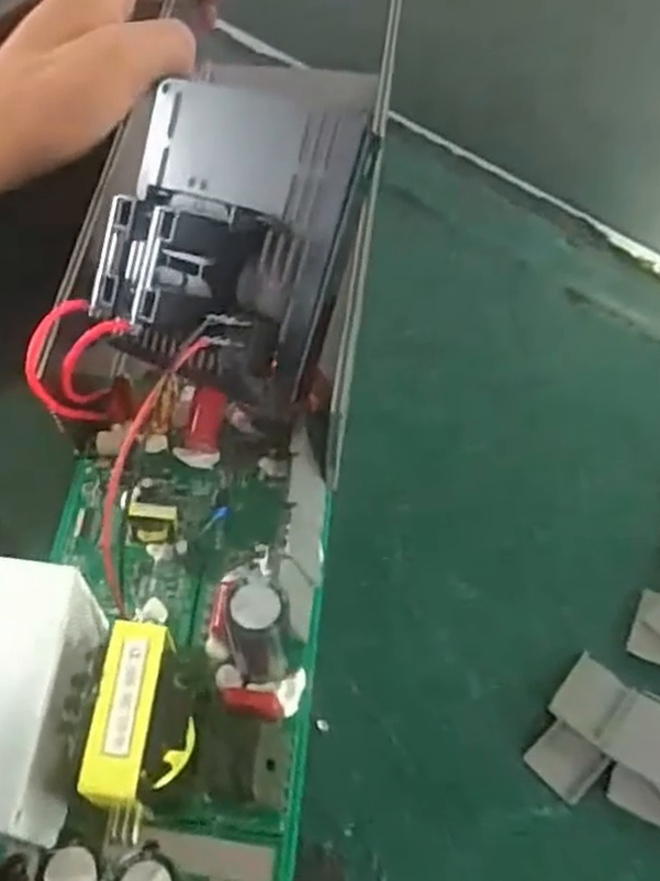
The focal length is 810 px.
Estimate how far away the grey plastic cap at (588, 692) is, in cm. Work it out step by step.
Edge pixels: (609, 669), (570, 727)
Real size ≈ 2.2 cm
Size in the image = √((609 − 570)² + (727 − 669)²) = 70 px
Depth = focal length × real size ÷ size in the image = 810 × 2.2 ÷ 70 = 25.5 cm
